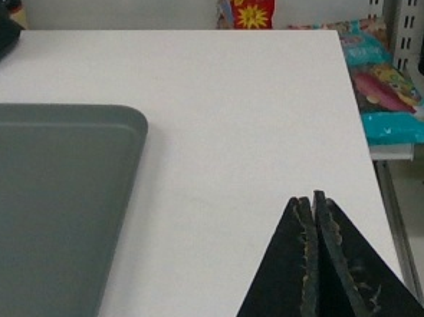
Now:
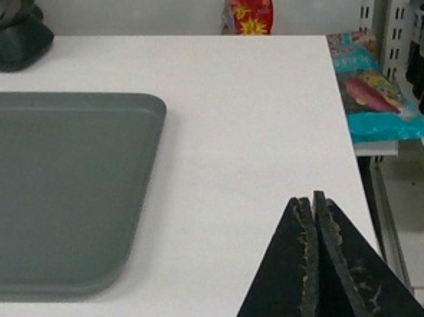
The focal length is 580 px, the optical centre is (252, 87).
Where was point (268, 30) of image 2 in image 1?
[268, 18]
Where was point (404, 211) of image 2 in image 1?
[414, 213]
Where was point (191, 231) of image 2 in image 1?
[175, 293]
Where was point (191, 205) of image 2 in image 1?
[176, 255]
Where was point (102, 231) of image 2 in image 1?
[61, 294]
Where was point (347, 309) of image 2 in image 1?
on the gripper
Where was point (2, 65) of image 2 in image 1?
out of view
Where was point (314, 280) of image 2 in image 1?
on the gripper
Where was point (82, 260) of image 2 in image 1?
out of view
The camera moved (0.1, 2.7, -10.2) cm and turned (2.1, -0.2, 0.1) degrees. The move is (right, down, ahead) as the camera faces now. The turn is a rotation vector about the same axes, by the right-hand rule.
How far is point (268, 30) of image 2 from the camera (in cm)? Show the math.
In image 1: (268, 18)
Lens distortion: small
Without the rotation = (268, 18) rotated by (-2.1, 0.2, -0.1) degrees = (270, 39)
Parallax in y = 39 - 30 = 9 px, too small to triangulate
Depth by eye: about 119.6 cm
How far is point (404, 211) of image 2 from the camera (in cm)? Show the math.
In image 1: (414, 213)
Lens distortion: small
Without the rotation = (414, 213) rotated by (-2.1, 0.2, -0.1) degrees = (418, 235)
Parallax in y = 235 - 211 = 24 px
Pixels from centre = 235 - 87 = 148 px
Depth = (focal length * move down - pixels from centre * move ahead) / parallax = (580 * 2.7 - 148 * (-10.2)) / 24 = (1566 - (-1509.6)) / 24 = 3075.6 / 24 = 128.2 cm
